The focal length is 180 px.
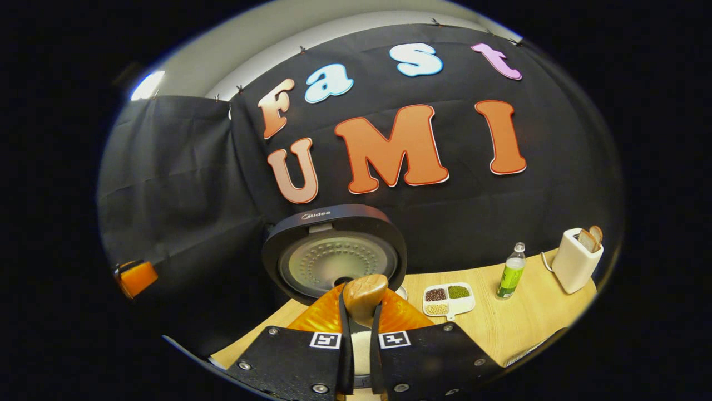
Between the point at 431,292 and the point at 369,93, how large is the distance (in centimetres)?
83.6

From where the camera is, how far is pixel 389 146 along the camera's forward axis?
22.65 inches

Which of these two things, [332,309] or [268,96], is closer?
[332,309]

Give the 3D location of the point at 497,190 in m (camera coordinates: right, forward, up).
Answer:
(0.489, 0.483, 0.057)

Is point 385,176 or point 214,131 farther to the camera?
point 214,131

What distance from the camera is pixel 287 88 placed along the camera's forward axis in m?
0.682

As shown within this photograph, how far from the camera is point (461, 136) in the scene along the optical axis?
0.487 m

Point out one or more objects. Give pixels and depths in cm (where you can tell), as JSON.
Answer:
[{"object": "rice cooker", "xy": [334, 259]}, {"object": "wooden spoon", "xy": [364, 296], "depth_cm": 9.9}]

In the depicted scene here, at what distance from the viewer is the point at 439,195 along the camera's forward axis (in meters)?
0.561

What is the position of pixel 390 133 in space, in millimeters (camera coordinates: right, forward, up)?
(113, 564, 278)

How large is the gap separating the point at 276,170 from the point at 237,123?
1.856 feet

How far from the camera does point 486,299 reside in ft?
1.193

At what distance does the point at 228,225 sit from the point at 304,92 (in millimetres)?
906

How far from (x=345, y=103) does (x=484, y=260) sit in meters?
0.899

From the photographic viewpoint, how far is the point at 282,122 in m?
0.742

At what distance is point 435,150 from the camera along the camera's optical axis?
0.529 m

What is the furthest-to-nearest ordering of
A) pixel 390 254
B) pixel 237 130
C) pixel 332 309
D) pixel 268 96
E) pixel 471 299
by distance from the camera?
pixel 237 130 → pixel 268 96 → pixel 471 299 → pixel 390 254 → pixel 332 309

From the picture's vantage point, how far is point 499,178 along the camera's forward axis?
469 mm
